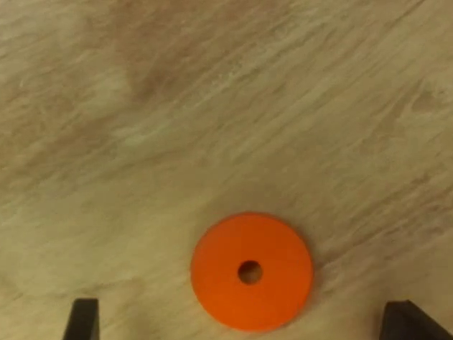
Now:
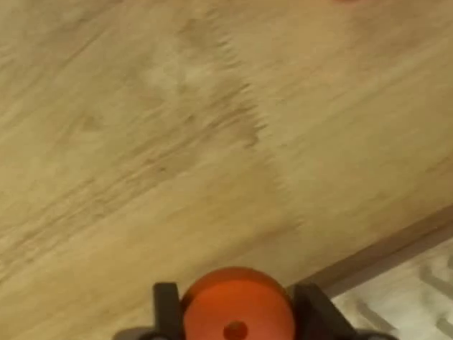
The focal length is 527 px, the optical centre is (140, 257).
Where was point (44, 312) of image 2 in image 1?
out of view
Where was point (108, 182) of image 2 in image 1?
[448, 181]
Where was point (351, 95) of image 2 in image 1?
out of view
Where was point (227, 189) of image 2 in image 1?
out of view
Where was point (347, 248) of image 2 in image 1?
out of view
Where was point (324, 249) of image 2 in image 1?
out of view
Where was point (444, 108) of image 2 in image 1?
out of view
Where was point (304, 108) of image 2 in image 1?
out of view
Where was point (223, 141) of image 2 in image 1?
out of view
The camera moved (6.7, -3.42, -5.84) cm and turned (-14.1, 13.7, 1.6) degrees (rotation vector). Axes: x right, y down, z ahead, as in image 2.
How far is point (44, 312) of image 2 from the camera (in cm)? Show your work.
Same point in image 1: out of view, so can't triangulate
Estimated depth ≈ 24.2 cm
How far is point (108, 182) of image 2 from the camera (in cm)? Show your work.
Same point in image 1: (448, 181)
Lens distortion: small
Without the rotation = (448, 181) rotated by (14.1, -13.7, -1.6) degrees = (307, 49)
Parallax in x = 307 − 108 = 199 px
Pixels from centre = 307 − 140 = 167 px
Depth = (focal length × move right − pixels from centre × move ahead) / parallax = (527 × 6.7 − 167 × (-5.84)) / 199 = (3530.9 − (-975.28)) / 199 = 4506.18 / 199 = 22.6 cm
